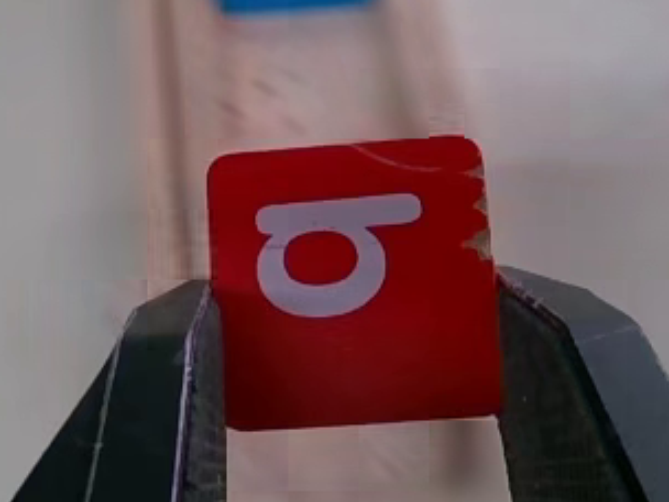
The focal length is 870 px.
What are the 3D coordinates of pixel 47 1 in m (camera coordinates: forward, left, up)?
(0.163, 0.055, 0.048)

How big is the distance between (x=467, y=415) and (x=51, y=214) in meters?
0.087

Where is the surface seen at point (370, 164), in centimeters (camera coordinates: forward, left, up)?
(9.9, -0.4, 1.0)

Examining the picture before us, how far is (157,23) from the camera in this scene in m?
0.160

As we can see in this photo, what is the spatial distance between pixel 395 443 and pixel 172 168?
0.060 meters

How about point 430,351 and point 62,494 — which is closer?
point 62,494

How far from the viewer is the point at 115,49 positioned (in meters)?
0.160

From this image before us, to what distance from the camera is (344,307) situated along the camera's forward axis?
0.311 feet

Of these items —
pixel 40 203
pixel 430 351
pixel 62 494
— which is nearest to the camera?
pixel 62 494

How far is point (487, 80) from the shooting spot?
16.8cm

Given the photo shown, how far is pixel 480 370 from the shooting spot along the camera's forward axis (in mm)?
95

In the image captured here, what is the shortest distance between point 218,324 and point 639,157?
4.00 inches

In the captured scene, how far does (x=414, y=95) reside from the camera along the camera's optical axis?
15.9cm

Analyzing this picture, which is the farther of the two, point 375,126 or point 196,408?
point 375,126

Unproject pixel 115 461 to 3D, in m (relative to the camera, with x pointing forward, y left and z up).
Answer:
(0.065, 0.017, -0.016)

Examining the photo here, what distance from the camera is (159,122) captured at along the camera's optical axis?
0.153 m

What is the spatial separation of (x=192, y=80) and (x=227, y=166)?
0.195 ft

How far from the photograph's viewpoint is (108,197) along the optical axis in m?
0.151

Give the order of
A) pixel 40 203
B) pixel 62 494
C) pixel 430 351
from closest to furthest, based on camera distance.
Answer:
pixel 62 494, pixel 430 351, pixel 40 203

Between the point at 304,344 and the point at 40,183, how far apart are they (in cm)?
7.8

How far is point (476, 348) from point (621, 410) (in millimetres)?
28

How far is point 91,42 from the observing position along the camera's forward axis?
0.160 metres

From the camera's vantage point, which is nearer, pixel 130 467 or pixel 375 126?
pixel 130 467
